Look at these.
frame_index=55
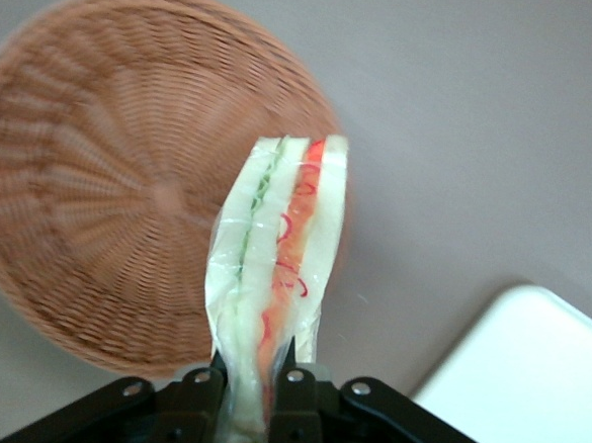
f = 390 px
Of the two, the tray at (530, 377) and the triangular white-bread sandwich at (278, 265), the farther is the tray.
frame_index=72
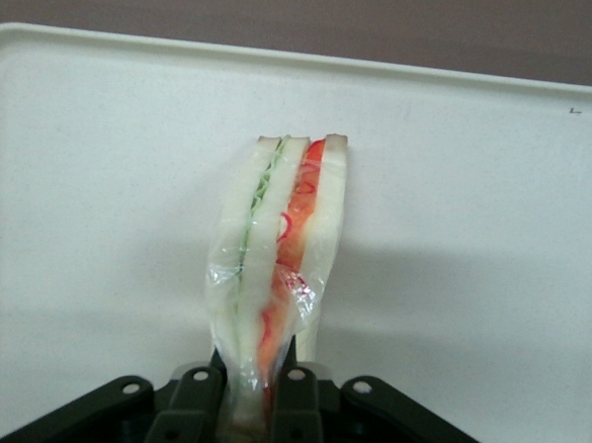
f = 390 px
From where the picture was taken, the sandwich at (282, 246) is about 14.9 cm away.
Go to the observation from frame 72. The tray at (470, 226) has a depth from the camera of 21.6 cm.
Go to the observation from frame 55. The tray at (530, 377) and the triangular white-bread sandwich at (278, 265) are 34.1 cm apart.
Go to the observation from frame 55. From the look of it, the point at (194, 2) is 25.7 cm from the camera.
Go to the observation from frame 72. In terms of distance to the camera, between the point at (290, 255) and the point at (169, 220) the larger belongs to the point at (169, 220).
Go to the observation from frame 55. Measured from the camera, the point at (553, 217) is 33.5 cm away.
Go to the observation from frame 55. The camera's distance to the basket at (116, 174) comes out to 32.8 cm.
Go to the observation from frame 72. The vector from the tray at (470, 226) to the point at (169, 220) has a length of 16.4 cm.
